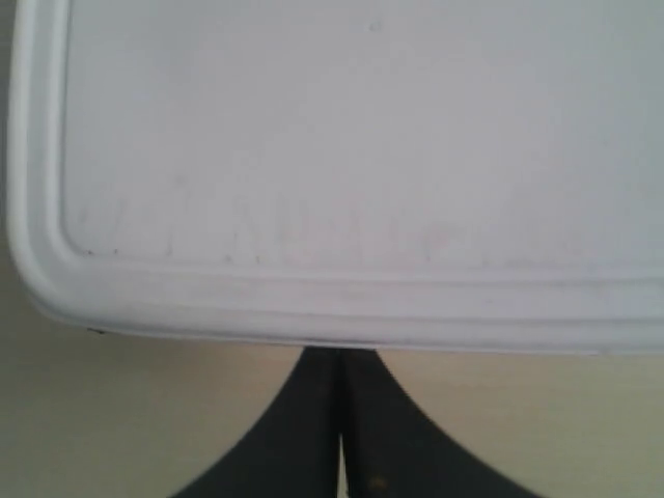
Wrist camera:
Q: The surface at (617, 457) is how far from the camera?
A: Around 14.8 cm
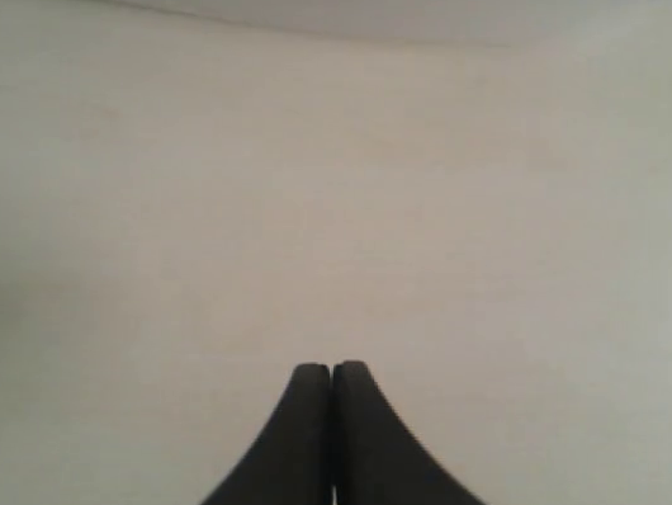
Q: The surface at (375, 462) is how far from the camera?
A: Around 8.2 cm
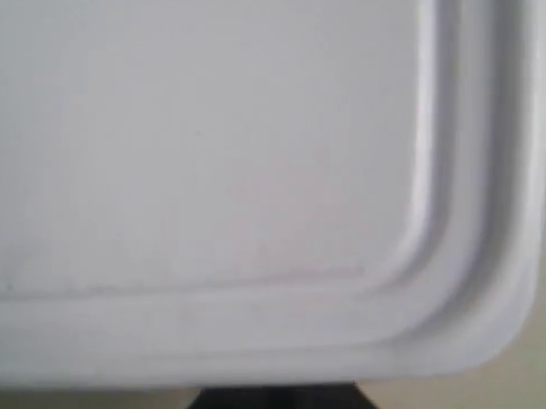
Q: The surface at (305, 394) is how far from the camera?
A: Around 8.5 cm
